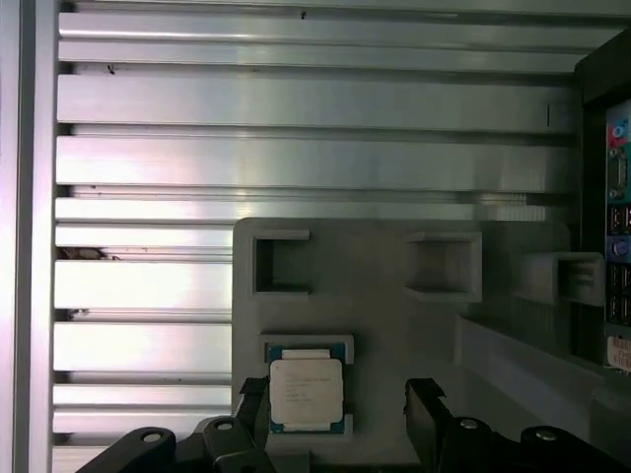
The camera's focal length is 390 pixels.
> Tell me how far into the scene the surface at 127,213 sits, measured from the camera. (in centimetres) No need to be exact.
I'd say 25 cm.
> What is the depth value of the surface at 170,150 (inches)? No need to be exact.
Estimated at 10 in.
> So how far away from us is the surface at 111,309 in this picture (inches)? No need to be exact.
Close to 10 in.
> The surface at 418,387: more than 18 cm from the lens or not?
no
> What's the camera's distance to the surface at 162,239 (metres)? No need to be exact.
Roughly 0.25 m from the viewpoint.
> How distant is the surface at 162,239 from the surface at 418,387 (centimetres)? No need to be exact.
Estimated: 18 cm.
